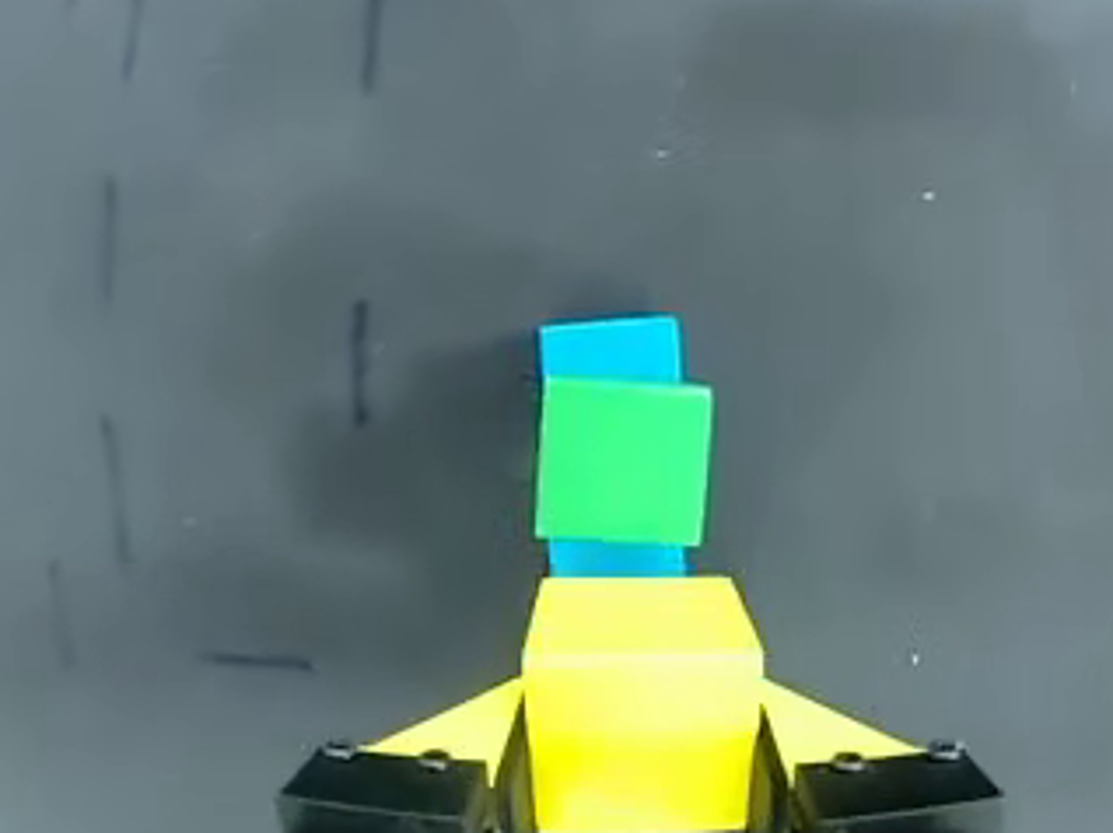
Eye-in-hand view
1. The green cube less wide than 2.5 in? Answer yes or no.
Yes
